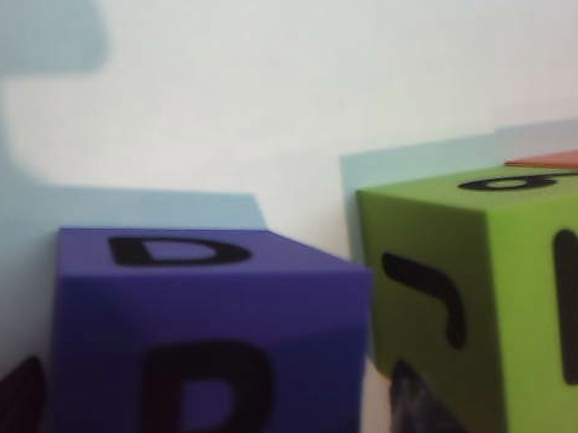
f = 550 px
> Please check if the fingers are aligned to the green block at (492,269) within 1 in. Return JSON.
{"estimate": false}
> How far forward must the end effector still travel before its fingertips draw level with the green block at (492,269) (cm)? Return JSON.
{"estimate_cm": 1.6}
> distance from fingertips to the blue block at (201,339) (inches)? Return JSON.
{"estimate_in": 0.6}
